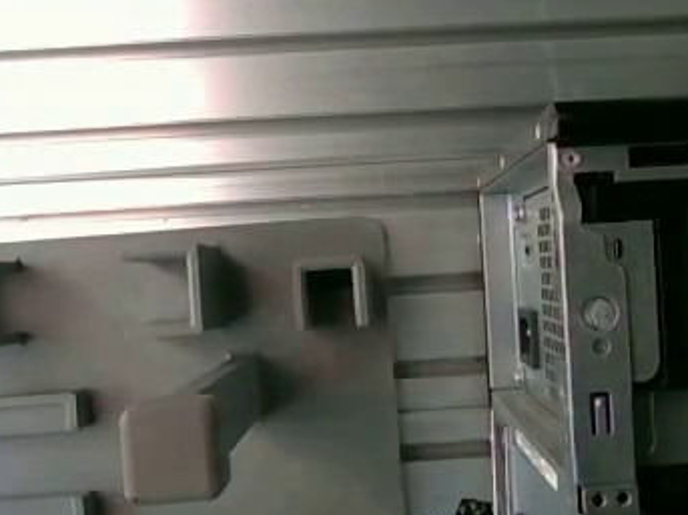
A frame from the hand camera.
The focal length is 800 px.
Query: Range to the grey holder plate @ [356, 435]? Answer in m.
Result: 0.374
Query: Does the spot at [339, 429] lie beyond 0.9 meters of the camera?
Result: No.
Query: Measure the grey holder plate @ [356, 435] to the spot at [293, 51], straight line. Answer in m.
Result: 0.185
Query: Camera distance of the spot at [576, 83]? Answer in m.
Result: 0.376
